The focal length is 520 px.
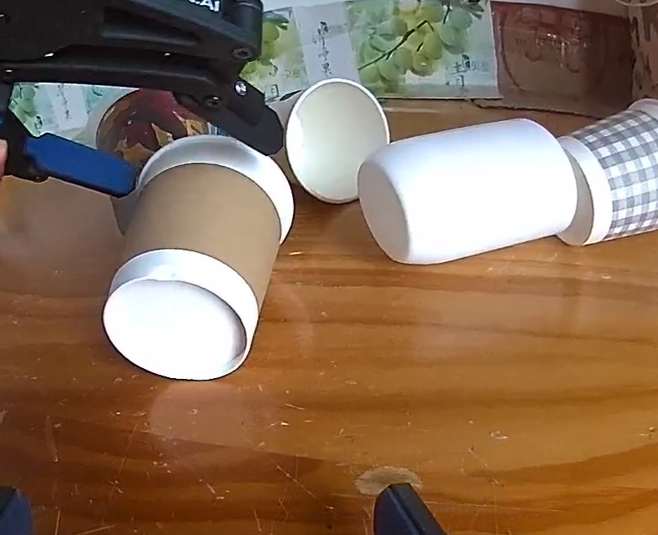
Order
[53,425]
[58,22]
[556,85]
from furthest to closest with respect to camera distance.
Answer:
[556,85]
[53,425]
[58,22]

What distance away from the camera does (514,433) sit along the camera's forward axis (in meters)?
0.15

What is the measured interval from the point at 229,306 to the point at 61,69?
91 millimetres

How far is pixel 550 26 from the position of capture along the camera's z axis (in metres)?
0.48

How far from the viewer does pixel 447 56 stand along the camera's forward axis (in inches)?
20.62

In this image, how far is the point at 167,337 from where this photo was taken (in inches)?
6.83

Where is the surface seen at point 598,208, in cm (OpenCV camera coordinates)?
(12.6, -3.1, 21.4)

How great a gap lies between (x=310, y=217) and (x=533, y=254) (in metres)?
0.12

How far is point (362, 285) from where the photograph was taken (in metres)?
0.23

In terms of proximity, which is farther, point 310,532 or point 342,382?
point 342,382

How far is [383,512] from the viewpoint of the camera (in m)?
0.10

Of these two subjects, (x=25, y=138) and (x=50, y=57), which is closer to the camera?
(x=50, y=57)

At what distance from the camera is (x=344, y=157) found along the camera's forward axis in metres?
0.30

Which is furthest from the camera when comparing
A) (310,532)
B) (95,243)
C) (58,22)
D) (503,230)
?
(95,243)

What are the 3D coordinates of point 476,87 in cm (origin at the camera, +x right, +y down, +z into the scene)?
(16.7, -19.8, 52.5)

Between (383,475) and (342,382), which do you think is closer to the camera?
(383,475)

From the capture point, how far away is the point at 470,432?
154 mm

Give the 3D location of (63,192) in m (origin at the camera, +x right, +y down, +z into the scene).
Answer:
(-0.226, -0.073, 0.405)

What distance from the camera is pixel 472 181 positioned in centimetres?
20.9

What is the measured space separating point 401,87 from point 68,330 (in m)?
0.45

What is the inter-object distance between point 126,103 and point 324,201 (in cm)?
14.0

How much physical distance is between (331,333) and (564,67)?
469mm
